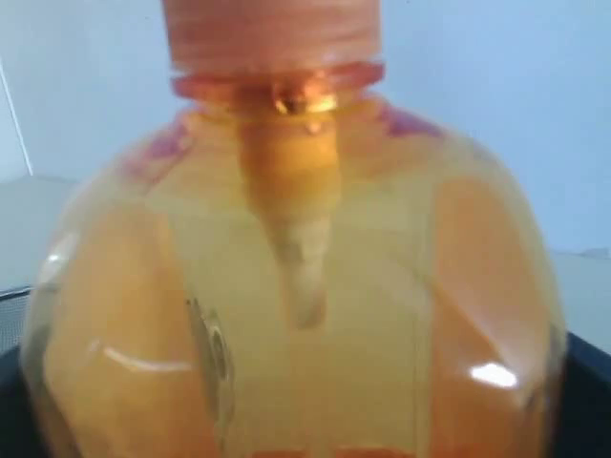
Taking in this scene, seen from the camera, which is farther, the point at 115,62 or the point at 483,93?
the point at 115,62

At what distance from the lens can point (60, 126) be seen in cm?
73.1

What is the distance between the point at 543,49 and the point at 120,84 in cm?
50.9

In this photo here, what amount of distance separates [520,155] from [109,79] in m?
0.523

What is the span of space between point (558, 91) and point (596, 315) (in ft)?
0.605

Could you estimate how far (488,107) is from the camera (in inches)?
16.99

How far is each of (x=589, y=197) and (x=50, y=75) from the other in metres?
0.705

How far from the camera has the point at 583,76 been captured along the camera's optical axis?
0.386m

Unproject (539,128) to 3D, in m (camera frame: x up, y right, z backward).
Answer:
(0.071, 0.208, -0.419)

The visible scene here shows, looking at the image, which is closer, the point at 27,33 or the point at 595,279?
the point at 595,279

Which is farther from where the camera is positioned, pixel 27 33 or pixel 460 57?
pixel 27 33

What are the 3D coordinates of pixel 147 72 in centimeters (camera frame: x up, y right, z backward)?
(17.4, -20.1, -60.7)

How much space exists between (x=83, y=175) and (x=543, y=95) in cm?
66.1

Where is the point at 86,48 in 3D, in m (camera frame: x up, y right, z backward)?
(0.215, -0.292, -0.638)

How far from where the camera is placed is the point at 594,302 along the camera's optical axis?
0.380 m

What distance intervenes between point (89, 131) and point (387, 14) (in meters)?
0.484

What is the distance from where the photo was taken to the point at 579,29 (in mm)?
373

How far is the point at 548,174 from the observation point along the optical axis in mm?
432

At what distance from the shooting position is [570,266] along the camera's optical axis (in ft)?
1.425

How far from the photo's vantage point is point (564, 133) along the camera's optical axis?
0.411m

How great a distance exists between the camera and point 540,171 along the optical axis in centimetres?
43.4
